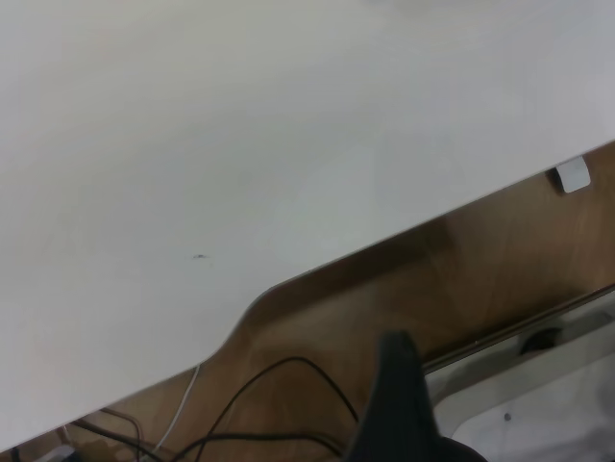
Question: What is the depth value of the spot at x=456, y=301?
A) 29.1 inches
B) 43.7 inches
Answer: A)

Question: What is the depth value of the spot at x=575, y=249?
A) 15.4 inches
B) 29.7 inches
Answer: B)

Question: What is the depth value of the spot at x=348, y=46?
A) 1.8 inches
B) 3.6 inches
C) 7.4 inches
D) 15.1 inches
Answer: D)

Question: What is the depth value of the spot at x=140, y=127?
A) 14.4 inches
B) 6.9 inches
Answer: A)

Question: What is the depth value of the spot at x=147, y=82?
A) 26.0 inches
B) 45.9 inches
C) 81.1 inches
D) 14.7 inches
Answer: D)

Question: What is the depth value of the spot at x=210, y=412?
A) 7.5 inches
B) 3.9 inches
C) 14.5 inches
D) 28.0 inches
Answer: D)

